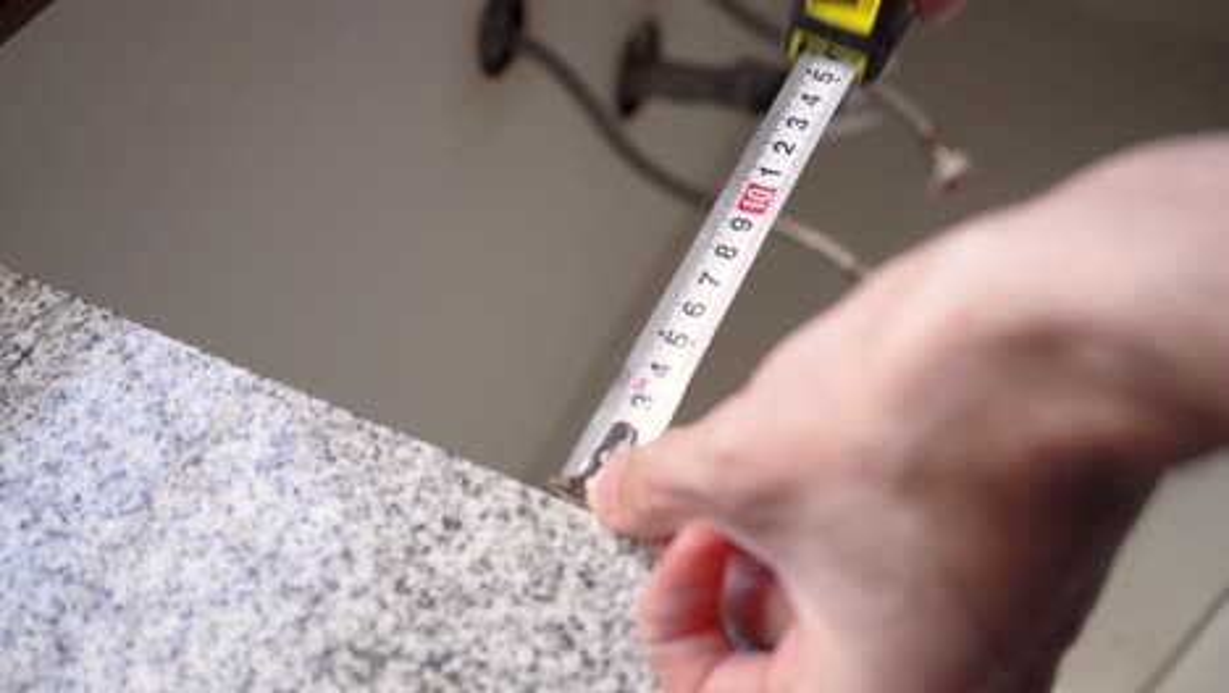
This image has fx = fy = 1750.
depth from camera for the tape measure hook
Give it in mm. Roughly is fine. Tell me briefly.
Depth: 423 mm.
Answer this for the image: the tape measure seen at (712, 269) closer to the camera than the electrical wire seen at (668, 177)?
yes
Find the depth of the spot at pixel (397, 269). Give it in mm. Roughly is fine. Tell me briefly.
593 mm.
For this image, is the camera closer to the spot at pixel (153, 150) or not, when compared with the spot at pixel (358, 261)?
yes
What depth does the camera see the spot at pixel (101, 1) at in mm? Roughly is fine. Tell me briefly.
Somewhere near 471 mm.
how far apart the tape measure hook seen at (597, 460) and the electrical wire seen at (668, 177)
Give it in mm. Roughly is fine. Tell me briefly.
Best guess: 401 mm.
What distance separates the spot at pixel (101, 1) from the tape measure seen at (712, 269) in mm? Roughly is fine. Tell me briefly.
That's roughly 179 mm.
